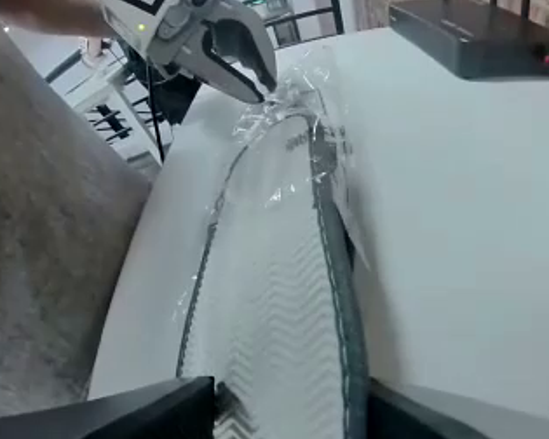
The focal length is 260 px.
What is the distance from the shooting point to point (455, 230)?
14.7cm

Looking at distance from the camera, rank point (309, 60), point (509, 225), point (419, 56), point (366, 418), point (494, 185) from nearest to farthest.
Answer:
point (366, 418), point (509, 225), point (494, 185), point (419, 56), point (309, 60)

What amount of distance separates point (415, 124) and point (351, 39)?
28.6cm

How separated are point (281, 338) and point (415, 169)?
6.49 inches

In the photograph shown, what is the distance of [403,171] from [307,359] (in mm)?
163

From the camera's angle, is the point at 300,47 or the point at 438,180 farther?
the point at 300,47

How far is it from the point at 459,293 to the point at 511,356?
0.146 feet

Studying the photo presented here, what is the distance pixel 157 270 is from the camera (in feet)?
0.660

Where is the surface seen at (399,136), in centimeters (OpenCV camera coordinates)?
(10.9, -7.4, 21.4)

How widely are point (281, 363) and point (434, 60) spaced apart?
0.388m

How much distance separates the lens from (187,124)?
1.168ft

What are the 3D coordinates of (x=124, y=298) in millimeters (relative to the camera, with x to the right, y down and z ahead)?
(-125, 63, 194)

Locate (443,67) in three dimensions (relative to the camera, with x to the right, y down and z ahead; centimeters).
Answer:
(20.6, -19.4, 27.0)

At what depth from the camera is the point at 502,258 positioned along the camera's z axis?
0.413ft

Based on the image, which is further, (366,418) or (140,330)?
(140,330)

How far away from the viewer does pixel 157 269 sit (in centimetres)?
20.3

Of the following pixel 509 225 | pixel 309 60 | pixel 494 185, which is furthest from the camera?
pixel 309 60

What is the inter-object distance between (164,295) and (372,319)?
0.147m

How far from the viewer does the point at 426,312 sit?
12.4cm

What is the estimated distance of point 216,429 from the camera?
0.267ft

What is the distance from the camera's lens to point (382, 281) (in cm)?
14.3

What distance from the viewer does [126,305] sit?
0.189 meters

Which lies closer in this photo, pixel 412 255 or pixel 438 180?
pixel 412 255
